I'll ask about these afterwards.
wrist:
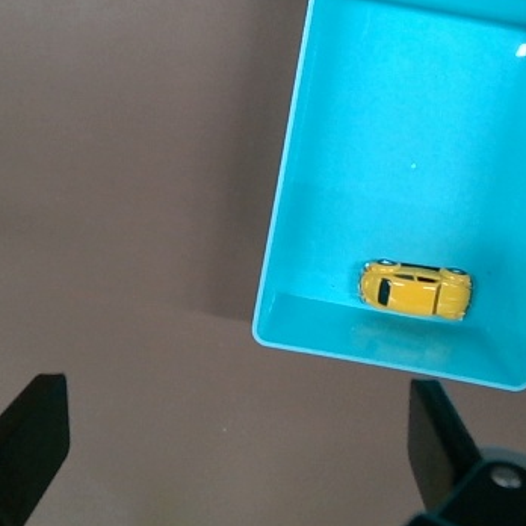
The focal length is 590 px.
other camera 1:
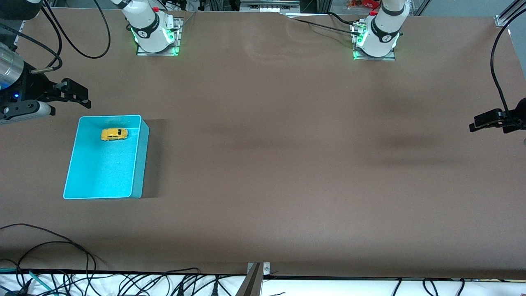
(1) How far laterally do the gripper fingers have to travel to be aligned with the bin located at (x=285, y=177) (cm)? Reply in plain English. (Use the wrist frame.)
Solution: Looks like 1.6 centimeters to the right.
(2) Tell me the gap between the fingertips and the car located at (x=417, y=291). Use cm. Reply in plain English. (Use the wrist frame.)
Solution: It measures 40.3 centimeters.
